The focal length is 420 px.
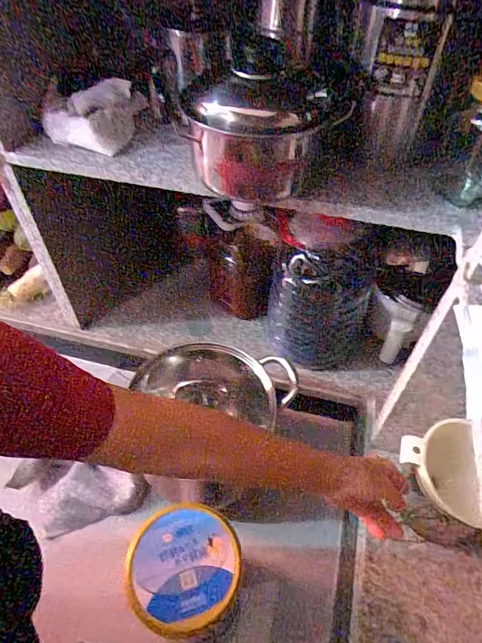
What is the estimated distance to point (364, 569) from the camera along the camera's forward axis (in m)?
0.560

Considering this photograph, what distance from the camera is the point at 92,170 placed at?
21.17 inches

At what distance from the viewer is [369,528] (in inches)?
23.69

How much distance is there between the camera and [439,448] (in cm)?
55.6

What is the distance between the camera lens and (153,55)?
55.7 centimetres

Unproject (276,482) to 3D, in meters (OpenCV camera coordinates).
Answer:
(0.059, 0.266, 0.688)

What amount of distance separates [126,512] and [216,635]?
8.54 inches

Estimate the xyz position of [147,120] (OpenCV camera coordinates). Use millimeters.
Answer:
(-131, -282, 584)

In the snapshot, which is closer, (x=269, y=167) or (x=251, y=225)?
(x=269, y=167)

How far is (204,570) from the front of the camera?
46.0 cm

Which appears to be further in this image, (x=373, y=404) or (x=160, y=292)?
(x=160, y=292)

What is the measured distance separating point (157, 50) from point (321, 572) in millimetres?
740

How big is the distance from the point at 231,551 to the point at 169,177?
44.8cm

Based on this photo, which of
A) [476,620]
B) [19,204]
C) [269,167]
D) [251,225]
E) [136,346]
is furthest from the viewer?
[136,346]

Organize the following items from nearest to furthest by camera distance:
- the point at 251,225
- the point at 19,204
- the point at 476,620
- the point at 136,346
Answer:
the point at 476,620, the point at 19,204, the point at 251,225, the point at 136,346

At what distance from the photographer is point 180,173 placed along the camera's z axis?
0.519 meters

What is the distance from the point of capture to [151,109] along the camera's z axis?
585 mm

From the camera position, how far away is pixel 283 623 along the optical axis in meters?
0.554

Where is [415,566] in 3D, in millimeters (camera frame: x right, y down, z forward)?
(234, 328, 557)

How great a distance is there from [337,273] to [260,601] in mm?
480

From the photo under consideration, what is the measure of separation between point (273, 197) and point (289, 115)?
97 mm

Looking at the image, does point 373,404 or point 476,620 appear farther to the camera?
point 373,404

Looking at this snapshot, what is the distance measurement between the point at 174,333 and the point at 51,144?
391mm
